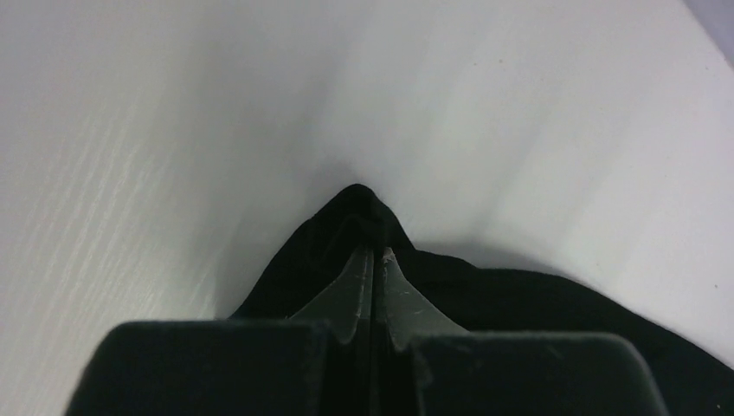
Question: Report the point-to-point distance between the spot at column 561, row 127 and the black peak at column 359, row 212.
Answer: Roughly 11.0 cm.

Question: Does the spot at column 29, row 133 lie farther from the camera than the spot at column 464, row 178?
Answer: Nope.

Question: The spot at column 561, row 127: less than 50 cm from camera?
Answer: Yep.

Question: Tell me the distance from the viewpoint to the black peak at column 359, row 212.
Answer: Roughly 15.8 cm.

